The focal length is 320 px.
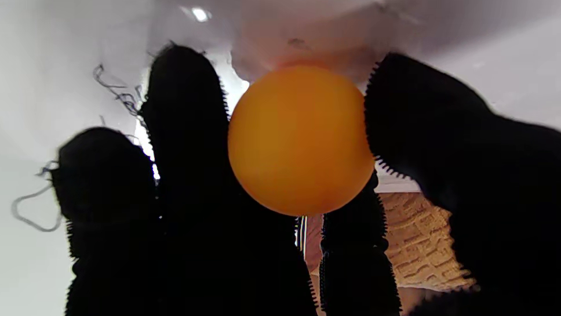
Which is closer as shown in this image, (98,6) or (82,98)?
(98,6)

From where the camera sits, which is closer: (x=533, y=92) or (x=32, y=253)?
(x=533, y=92)

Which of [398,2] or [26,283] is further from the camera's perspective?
[26,283]

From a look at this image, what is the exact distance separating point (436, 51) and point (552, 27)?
0.86 inches

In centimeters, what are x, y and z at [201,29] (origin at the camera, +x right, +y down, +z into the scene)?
(-1.8, -2.9, 7.1)

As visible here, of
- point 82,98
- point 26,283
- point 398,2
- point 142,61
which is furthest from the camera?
point 26,283

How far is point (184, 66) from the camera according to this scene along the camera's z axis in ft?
0.269

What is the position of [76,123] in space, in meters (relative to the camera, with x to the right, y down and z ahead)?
(-0.095, -0.016, 0.146)

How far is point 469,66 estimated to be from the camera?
0.272ft

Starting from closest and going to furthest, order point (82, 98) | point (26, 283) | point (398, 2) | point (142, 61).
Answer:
point (398, 2), point (142, 61), point (82, 98), point (26, 283)

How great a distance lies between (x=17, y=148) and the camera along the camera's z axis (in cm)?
21.3

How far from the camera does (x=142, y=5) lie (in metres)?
0.064

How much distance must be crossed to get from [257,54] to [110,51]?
0.038m

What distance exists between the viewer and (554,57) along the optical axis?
0.077 meters

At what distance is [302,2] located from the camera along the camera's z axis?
61 millimetres

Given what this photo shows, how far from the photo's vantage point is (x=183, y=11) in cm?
6.5

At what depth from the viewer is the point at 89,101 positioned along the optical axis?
118mm

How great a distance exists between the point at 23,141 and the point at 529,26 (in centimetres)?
24.7

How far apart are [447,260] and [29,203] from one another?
27.60 inches

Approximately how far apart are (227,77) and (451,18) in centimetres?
5.9

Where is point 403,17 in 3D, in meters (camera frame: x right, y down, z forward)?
(0.025, -0.029, 0.064)

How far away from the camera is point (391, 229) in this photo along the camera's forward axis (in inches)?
23.30
